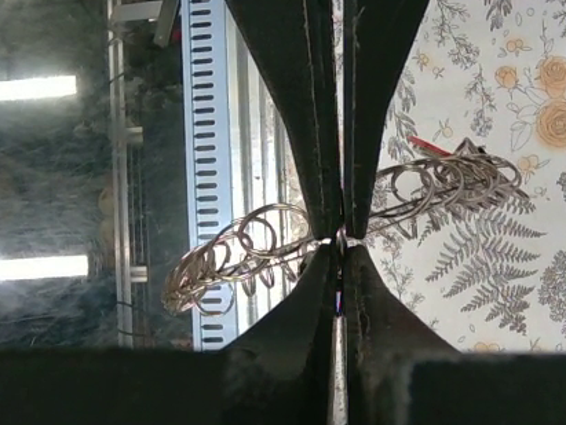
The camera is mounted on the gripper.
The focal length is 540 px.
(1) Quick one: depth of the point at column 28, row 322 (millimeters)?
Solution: 519 millimeters
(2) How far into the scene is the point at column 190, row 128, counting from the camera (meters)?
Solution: 0.480 meters
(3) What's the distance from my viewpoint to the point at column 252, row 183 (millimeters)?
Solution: 468 millimeters
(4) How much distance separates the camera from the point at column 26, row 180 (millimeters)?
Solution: 517 millimeters
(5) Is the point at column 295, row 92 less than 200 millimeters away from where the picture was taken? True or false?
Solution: True
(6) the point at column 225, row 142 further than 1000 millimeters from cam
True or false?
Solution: False
